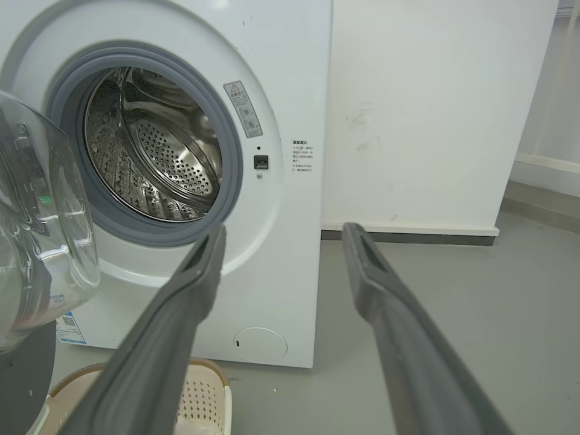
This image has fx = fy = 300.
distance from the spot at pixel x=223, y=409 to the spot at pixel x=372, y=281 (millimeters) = 528
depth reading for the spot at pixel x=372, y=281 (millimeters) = 87
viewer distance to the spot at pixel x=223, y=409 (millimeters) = 496
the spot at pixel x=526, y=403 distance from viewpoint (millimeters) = 619
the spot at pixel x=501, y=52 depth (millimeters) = 885
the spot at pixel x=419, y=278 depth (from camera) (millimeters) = 995
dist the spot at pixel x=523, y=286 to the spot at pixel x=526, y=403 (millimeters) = 448
